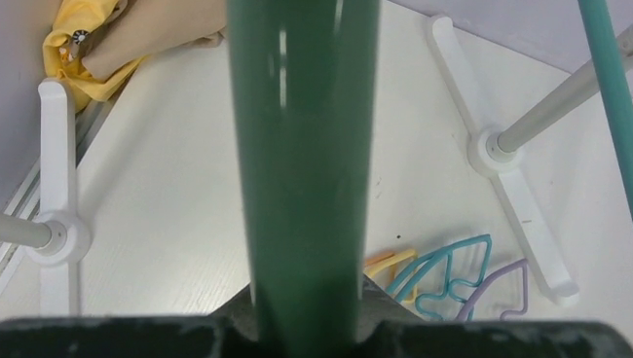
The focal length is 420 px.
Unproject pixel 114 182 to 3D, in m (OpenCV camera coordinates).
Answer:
(-0.231, 0.004, 0.481)

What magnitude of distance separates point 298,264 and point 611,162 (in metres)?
0.582

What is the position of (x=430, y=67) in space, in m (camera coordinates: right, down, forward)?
(0.146, -0.142, 0.537)

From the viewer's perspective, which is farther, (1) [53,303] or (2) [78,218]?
(2) [78,218]

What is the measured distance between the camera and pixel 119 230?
46.7cm

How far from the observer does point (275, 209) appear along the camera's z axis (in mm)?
60

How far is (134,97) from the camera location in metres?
0.508

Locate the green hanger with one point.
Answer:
(299, 146)

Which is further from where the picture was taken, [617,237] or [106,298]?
[617,237]

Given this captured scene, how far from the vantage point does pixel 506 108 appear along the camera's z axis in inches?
20.63

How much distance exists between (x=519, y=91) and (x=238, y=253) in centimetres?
40.0

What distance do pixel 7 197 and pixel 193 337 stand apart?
1.954 ft

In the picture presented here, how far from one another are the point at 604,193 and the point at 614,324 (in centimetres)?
15.2

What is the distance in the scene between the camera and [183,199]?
47.9cm

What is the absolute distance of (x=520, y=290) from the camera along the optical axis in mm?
467

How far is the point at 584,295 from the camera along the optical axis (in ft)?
1.541

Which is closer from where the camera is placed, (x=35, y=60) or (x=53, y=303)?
(x=53, y=303)

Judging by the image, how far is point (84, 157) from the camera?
1.595 feet
